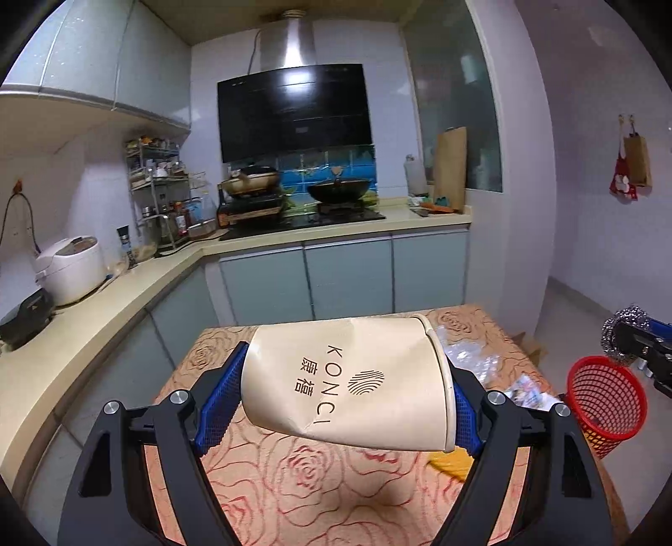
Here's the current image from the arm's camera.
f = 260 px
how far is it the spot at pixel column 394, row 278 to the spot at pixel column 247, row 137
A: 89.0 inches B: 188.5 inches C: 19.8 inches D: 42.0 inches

D

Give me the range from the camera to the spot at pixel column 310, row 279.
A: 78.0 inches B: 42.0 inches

B

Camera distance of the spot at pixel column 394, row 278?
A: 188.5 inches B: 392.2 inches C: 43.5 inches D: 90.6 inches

C

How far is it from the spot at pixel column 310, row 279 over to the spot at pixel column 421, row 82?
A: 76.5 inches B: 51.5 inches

B

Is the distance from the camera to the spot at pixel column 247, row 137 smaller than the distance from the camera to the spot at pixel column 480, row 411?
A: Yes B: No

B

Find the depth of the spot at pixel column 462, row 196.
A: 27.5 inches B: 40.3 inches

B

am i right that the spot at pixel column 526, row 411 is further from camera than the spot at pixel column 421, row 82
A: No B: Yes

A

